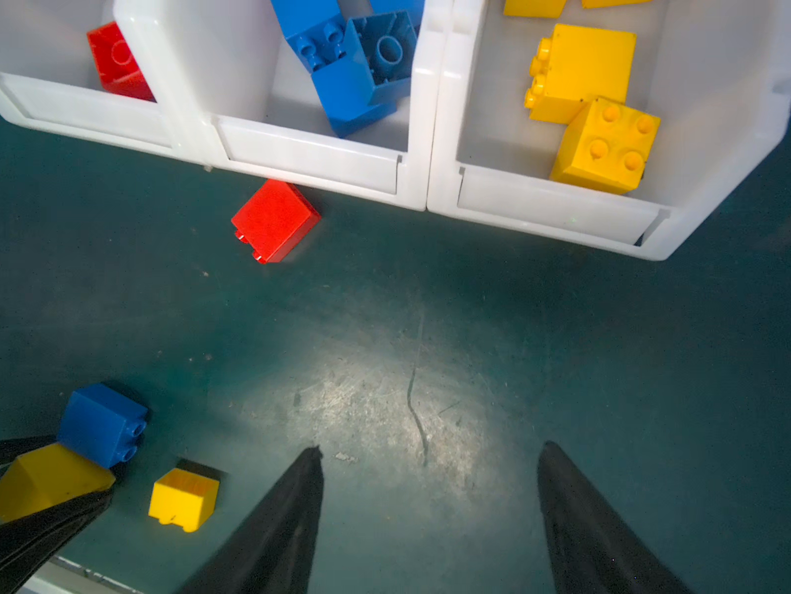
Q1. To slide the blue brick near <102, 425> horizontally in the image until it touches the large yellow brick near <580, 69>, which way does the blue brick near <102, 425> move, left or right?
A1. right

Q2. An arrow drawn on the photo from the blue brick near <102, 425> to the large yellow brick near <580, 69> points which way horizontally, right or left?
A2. right

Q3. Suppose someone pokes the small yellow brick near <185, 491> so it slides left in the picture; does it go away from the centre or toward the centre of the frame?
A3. away from the centre

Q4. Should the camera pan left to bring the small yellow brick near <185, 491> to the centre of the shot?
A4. yes

